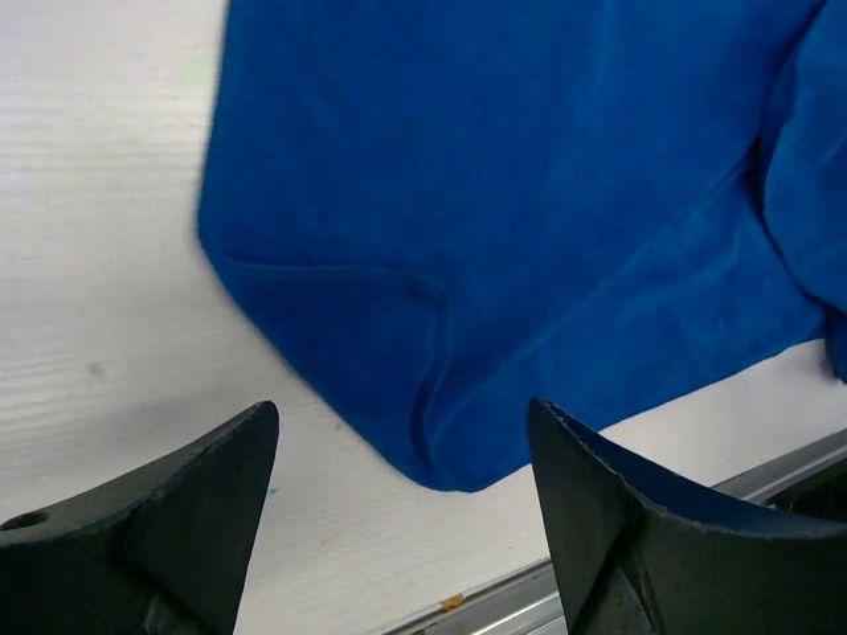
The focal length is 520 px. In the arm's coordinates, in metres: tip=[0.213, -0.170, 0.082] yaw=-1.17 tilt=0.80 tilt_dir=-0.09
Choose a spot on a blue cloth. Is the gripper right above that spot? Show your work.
Blue cloth: pixel (474, 205)
Where the gripper would land: (334, 356)
Error right in the image ~ 0.066 m
Error up in the image ~ 0.062 m
Image right, in the arm's axes = (cos(yaw), sin(yaw)) = (cos(-1.17), sin(-1.17)) = (0.390, -0.921)
Image up, in the arm's axes = (-sin(yaw), cos(yaw)) = (0.921, 0.390)
Move = error right * image right + error up * image up = 0.066 * (0.390, -0.921) + 0.062 * (0.921, 0.390) = (0.083, -0.037) m
Target = tip + move = (0.213, -0.170) + (0.083, -0.037) = (0.296, -0.207) m
Length of the move = sqrt(0.083**2 + (-0.037)**2) = 0.091 m
Lined up (within 0.02 m)? 0.091 >= 0.02, so no
